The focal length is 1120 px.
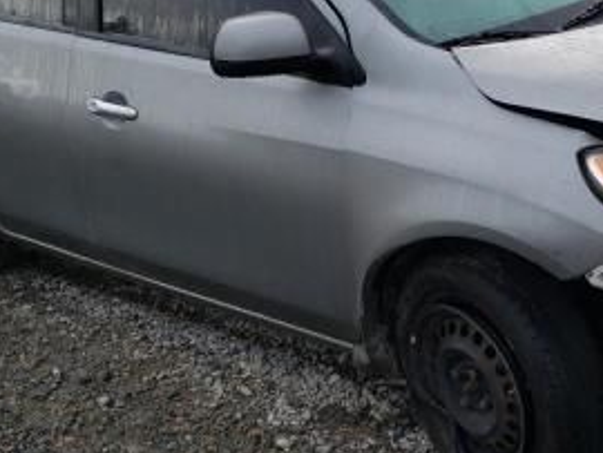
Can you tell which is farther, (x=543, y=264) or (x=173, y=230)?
(x=173, y=230)

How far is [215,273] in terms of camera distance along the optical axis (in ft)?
11.8

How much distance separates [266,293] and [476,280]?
86 cm

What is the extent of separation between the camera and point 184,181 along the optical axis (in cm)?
356

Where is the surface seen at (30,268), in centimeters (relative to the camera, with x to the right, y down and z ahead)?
(-122, 19, 522)

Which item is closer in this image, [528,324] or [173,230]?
[528,324]

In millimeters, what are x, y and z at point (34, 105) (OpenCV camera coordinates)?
(-943, -432, 4085)

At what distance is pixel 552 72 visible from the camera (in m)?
2.73

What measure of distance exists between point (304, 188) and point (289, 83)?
1.01 ft

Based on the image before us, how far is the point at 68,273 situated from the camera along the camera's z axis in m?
5.17

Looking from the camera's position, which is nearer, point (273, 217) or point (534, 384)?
point (534, 384)

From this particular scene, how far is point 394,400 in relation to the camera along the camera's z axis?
3.69 m

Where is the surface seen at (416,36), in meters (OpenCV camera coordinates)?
(0.31, -0.51, 3.00)

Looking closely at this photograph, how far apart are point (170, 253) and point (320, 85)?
91 cm

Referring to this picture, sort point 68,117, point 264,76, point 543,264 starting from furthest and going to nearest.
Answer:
point 68,117, point 264,76, point 543,264

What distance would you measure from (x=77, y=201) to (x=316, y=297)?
117 cm

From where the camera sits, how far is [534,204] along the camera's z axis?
2.63m

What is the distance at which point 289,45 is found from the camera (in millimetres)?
2968

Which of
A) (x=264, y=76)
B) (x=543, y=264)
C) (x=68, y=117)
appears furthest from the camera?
(x=68, y=117)

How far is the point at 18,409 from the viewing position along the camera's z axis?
399 cm

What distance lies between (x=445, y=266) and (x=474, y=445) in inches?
22.1

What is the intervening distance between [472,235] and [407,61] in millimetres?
523

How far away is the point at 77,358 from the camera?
14.2ft
